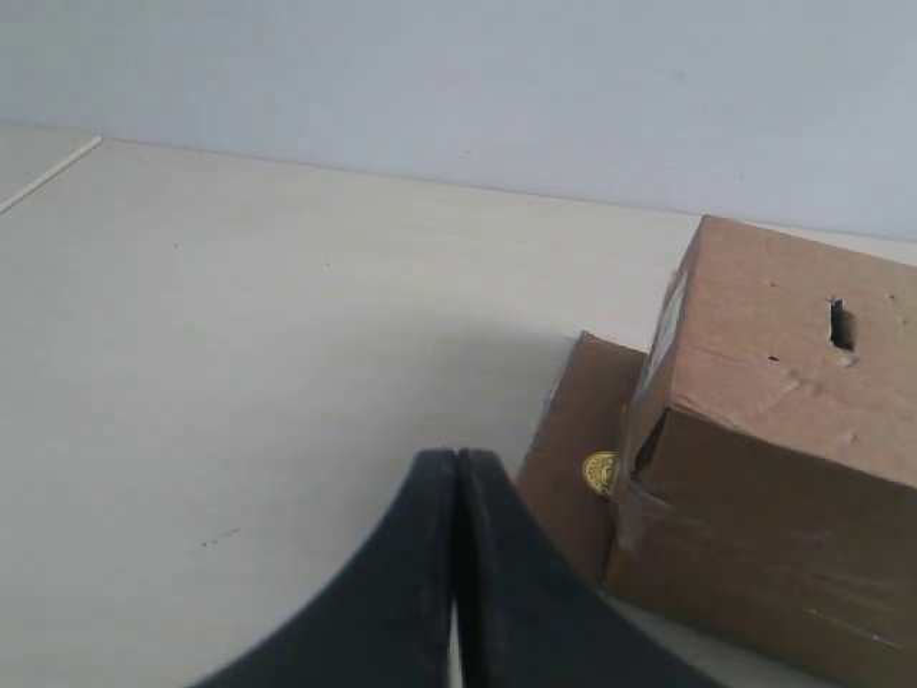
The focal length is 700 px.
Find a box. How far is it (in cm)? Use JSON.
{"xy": [765, 495], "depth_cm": 26.6}
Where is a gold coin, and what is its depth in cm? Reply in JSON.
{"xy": [599, 465], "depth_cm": 38.0}
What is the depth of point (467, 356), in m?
0.460
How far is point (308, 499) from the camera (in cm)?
35.1
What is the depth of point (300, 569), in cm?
31.8
